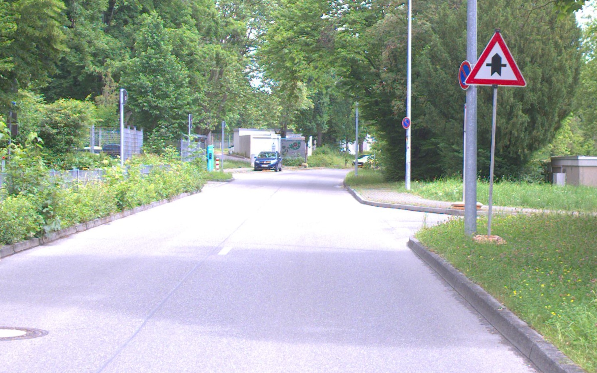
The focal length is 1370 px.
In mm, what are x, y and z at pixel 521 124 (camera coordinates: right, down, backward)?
(8318, -2283, -51178)

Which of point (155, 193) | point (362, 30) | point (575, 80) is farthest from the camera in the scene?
point (362, 30)

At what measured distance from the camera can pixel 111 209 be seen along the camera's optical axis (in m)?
26.0

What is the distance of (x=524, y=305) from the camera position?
38.5 ft

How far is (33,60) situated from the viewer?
43.2 meters

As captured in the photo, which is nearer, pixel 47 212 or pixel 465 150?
pixel 47 212

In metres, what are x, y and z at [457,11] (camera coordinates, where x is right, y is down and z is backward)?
(6.22, -6.82, -53.54)

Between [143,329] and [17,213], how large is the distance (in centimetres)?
790

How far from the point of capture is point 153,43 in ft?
242

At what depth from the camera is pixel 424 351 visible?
10377mm

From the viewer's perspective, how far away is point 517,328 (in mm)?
11033

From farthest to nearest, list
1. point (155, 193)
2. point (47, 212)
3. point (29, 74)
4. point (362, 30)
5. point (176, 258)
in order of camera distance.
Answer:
point (362, 30) > point (29, 74) > point (155, 193) > point (47, 212) > point (176, 258)

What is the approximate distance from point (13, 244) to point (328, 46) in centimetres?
4527

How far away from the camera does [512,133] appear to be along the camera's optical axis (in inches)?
2058

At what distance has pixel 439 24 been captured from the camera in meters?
56.1

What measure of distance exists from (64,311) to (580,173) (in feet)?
130

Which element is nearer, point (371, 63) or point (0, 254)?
point (0, 254)

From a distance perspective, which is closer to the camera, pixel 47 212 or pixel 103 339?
pixel 103 339

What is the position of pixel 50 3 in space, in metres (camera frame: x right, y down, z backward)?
(-7.70, -5.65, -42.65)

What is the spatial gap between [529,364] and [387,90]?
54.9 m

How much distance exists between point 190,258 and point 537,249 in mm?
4530

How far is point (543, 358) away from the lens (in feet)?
31.9

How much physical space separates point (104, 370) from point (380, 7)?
185 feet
